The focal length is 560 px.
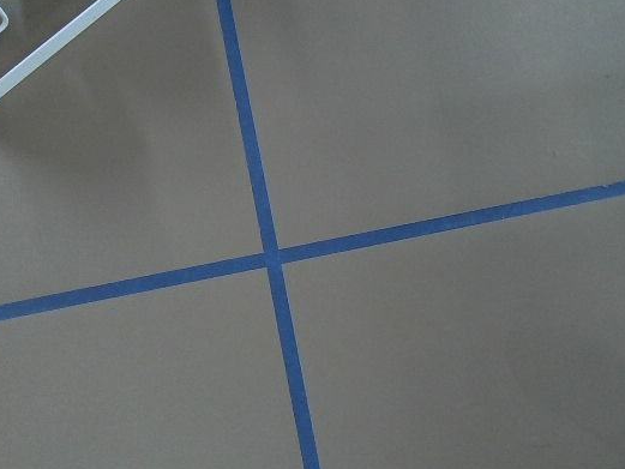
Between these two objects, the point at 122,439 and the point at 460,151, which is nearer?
the point at 122,439

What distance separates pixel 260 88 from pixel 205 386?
0.204 m

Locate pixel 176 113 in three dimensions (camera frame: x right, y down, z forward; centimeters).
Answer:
(-9.3, -8.4, 38.6)

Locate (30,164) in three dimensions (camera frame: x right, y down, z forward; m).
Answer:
(-0.190, -0.047, 0.381)

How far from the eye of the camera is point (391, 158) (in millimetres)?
383

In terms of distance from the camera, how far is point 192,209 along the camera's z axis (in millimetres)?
377

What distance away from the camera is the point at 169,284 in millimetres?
371

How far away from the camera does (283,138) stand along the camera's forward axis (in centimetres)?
38.4

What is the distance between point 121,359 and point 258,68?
216 millimetres

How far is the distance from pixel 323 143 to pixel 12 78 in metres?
0.216

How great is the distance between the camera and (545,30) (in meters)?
0.396

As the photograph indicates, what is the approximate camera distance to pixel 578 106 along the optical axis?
388 mm

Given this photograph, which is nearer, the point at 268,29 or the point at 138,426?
the point at 138,426

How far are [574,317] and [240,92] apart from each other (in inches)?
10.74

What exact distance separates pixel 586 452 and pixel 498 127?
0.223 metres

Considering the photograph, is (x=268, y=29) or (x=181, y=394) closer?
(x=181, y=394)

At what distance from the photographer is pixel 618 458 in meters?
0.357

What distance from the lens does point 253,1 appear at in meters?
0.397

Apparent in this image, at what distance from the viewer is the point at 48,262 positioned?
37.3cm

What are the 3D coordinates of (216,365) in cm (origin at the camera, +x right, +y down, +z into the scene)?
(-6.2, 8.5, 36.4)

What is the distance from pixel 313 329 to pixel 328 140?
12.8cm
